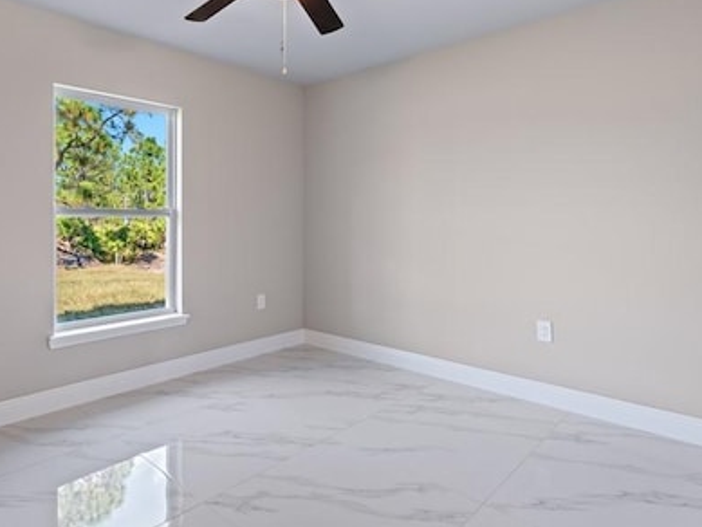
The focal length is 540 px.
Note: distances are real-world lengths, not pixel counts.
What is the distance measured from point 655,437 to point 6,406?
3435 mm

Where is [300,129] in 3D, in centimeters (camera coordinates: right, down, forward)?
(-46, -118, 461)

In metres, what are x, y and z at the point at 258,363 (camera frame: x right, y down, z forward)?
(-0.73, 0.77, 4.16)

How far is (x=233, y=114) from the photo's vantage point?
3.99 m

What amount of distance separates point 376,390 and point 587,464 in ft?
4.27

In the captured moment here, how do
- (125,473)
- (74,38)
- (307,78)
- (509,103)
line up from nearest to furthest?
(125,473), (74,38), (509,103), (307,78)

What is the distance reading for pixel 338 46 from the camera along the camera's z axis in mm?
3565

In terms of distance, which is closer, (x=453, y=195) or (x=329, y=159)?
(x=453, y=195)

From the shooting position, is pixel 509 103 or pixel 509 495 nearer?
pixel 509 495

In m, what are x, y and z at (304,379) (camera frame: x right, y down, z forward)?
(-0.35, 0.80, 3.81)

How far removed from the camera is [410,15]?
10.1 ft

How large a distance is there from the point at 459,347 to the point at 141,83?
110 inches

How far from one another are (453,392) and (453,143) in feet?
5.42

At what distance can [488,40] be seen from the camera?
3507 mm

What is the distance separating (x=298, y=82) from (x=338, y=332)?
2145 mm

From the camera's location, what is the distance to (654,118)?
2.99m

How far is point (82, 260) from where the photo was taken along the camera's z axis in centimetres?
320

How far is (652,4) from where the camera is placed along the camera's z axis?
2927 millimetres

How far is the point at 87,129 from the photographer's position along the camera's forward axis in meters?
3.16

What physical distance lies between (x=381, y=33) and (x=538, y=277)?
180 cm

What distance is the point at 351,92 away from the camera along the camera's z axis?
4.28 metres

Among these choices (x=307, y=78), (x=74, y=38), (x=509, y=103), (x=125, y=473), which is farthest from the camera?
(x=307, y=78)

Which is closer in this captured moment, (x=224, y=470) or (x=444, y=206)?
(x=224, y=470)
